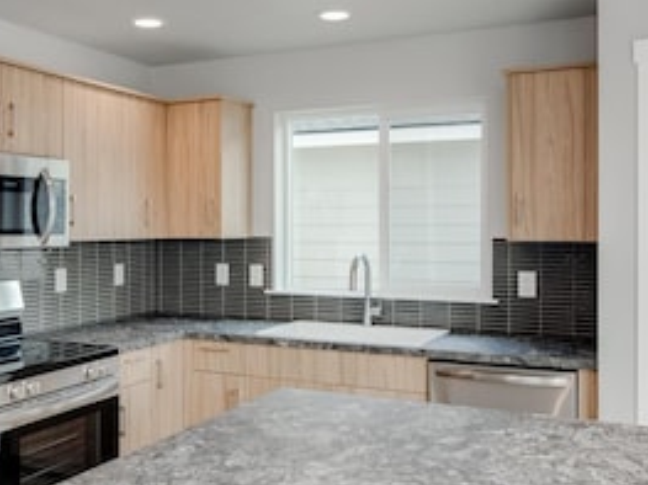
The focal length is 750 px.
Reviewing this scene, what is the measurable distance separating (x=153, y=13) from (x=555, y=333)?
2505mm

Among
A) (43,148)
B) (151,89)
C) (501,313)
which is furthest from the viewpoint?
(151,89)

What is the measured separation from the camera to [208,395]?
13.1ft

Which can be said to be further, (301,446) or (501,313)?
(501,313)

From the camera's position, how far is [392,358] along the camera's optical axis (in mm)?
3582

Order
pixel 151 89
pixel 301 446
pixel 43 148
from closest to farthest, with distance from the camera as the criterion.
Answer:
pixel 301 446 < pixel 43 148 < pixel 151 89

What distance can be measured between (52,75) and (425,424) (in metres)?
2.46

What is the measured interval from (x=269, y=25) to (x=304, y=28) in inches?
7.4

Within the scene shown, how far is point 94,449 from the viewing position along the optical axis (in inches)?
128

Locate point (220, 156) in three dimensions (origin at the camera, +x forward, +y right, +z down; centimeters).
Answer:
(423, -60, -49)

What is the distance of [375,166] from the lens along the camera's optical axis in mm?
4362

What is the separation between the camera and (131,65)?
4.59 meters

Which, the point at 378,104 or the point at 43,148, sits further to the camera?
the point at 378,104

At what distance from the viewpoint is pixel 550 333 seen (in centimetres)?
388

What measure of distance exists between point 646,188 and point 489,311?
1.20 m

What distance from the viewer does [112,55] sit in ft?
14.4

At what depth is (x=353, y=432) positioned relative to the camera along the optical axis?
6.42 ft

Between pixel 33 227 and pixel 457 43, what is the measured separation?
2369mm

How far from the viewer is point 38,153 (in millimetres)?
3357

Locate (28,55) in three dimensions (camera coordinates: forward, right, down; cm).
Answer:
(374, -154, -97)

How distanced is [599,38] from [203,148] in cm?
215

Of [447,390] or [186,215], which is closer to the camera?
[447,390]

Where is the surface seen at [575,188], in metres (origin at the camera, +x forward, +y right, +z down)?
(3.49, 1.11, -0.25)
